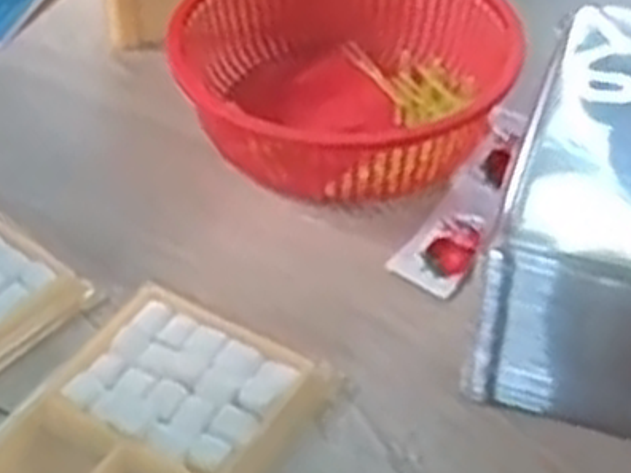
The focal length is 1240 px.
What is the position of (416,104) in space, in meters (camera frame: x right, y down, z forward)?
(0.043, -0.056, 0.528)

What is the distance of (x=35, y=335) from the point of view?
429 mm

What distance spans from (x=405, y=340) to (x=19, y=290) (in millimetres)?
136

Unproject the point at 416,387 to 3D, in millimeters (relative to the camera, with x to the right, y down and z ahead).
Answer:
(34, 51, 420)

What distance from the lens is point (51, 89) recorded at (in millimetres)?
545

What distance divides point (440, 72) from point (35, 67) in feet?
0.594

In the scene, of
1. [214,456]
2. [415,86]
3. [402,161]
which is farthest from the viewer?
[415,86]

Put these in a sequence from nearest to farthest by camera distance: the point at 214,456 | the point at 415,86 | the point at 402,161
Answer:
the point at 214,456 → the point at 402,161 → the point at 415,86

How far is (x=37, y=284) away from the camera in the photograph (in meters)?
0.438

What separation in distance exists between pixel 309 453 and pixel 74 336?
9.7 cm

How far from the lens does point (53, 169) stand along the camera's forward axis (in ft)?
1.658

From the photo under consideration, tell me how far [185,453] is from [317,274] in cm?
10.1

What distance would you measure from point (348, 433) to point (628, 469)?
0.089 meters

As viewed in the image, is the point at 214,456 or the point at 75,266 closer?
the point at 214,456

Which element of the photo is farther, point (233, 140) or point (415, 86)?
point (415, 86)

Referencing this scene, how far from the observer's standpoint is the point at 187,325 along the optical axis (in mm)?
423

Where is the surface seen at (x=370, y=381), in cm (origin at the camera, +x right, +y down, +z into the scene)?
(1.8, 4.9, 42.0)

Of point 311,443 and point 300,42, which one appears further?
point 300,42

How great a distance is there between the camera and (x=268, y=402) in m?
0.398

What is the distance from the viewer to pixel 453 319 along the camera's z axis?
1.440 feet

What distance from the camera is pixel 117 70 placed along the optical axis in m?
0.554

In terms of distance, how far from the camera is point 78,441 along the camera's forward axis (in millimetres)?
386

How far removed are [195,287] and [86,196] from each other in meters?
0.071
